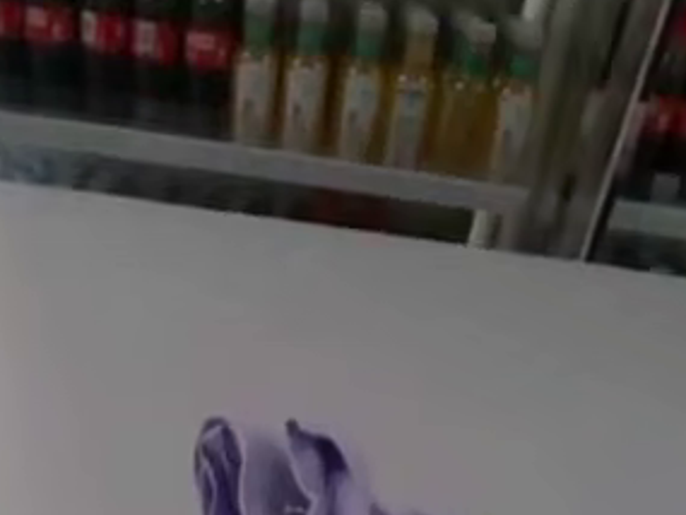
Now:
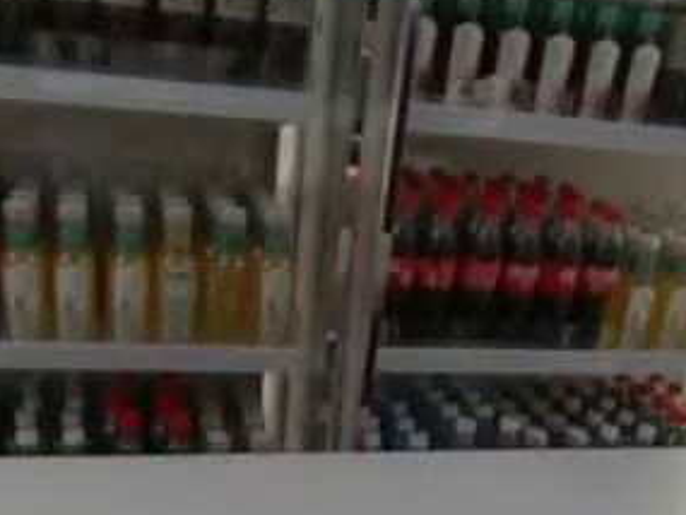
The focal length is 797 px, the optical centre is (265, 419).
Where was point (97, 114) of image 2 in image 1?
out of view
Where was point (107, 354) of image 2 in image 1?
[324, 170]
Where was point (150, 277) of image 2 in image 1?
[383, 92]
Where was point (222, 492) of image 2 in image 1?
[461, 272]
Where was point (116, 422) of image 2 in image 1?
hidden
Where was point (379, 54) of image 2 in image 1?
out of view
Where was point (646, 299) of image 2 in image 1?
out of view
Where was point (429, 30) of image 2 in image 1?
out of view
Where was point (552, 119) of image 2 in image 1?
out of view
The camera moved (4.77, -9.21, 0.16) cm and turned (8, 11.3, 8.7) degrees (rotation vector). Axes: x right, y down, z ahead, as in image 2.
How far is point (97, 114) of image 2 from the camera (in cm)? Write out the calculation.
In image 1: out of view, so can't triangulate
Depth by eye: about 133.6 cm
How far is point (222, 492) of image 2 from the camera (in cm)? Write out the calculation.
In image 1: (461, 272)
Lens distortion: small
Corrected for the turn = (461, 272) rotated by (-8, -11.3, -8.7) degrees = (283, 372)
Shift in y = 372 - 492 = -120 px
Pixels from centre = 372 - 419 = -47 px
Depth = (focal length * move down - pixels from centre * move ahead) / shift = (797 * (-9.21) - (-47) * 0.16) / (-120) = (-7340.37 - (-7.52)) / (-120) = -7332.85 / (-120) = 61.1 cm
